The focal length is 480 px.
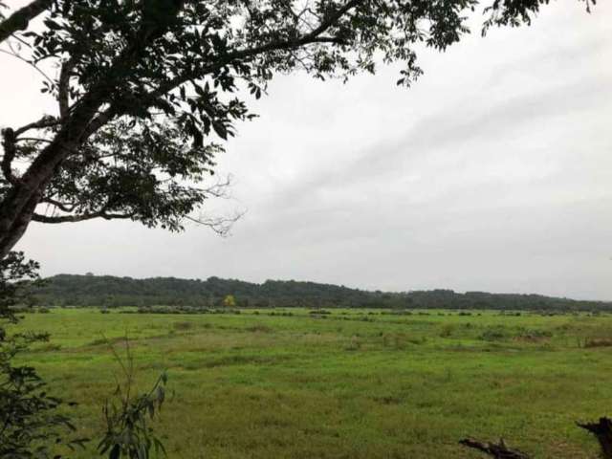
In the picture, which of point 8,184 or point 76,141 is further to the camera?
point 8,184

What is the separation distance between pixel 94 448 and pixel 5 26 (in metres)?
8.62

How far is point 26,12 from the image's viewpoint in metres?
3.31

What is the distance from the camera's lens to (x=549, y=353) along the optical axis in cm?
2656

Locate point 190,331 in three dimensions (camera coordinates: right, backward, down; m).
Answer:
(-10.14, -42.34, 8.96)

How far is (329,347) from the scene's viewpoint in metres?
29.2

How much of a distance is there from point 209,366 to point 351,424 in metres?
11.7

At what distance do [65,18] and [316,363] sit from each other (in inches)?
817

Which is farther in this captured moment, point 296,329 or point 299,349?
point 296,329

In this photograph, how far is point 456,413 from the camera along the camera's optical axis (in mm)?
12805

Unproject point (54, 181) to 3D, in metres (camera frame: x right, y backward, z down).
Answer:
(-4.24, -8.10, -0.81)

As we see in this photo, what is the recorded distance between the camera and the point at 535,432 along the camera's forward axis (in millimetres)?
10984

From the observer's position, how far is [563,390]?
15.6 metres

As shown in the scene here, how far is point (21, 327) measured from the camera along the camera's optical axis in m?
37.7

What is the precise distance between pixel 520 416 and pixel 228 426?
7.44 m

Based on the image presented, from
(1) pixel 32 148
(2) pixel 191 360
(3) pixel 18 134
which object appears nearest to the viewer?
(3) pixel 18 134

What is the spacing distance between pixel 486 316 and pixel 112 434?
83.5 metres

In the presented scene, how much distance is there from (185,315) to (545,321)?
4882cm

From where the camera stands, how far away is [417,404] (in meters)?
13.9

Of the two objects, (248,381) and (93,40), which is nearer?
(93,40)

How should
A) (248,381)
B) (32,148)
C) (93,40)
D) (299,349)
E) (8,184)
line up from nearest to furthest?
(93,40)
(8,184)
(32,148)
(248,381)
(299,349)

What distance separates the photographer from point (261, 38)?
24.3 feet

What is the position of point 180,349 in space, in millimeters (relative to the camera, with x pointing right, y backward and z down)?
(-7273, -27828, 6941)
